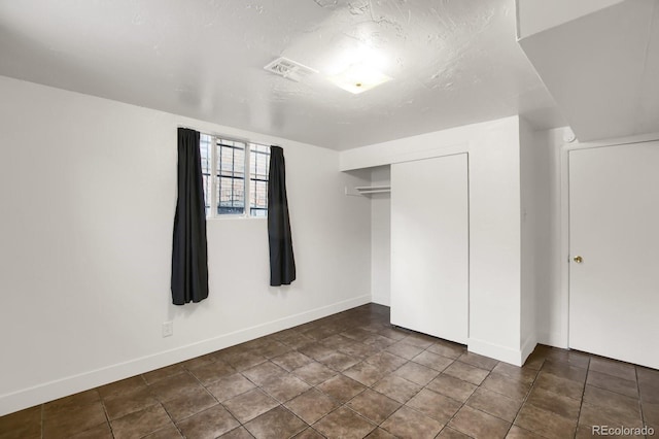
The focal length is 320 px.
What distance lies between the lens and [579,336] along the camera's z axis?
3.35m

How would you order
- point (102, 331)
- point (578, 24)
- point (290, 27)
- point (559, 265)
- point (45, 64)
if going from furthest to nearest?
point (559, 265) > point (102, 331) > point (45, 64) > point (290, 27) > point (578, 24)

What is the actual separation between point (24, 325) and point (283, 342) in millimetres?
2252

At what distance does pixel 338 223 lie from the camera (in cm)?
474

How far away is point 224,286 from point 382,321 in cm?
218

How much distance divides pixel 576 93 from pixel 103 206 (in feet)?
11.8

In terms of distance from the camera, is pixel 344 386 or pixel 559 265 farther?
pixel 559 265

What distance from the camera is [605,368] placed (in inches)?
117

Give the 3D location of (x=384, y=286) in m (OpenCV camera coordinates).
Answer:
(0.89, 1.10, 5.14)

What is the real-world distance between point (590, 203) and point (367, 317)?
294 cm

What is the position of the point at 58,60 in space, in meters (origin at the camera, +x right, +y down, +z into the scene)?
(-1.77, -1.04, 2.06)

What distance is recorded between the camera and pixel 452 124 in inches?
134

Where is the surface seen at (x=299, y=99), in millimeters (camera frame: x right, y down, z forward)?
(-260, -1026, 2705)

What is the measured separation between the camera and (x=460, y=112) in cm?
303

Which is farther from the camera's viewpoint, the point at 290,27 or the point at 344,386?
the point at 344,386

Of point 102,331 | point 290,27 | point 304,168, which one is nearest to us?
point 290,27

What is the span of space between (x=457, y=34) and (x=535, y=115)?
6.12ft

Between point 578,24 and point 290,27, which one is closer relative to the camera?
point 578,24

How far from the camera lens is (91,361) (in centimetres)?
264

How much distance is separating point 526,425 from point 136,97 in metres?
3.89

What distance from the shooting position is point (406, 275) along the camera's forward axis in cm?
400

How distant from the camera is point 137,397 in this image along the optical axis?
2508 mm

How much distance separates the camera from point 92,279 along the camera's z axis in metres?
2.66
